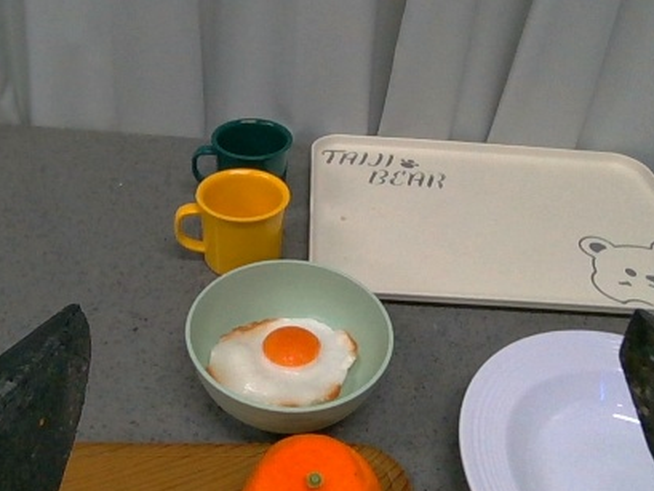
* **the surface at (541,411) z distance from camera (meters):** 0.429
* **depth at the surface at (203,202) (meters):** 0.508
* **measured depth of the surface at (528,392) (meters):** 0.429
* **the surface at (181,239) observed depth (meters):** 0.529
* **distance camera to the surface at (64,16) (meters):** 0.652
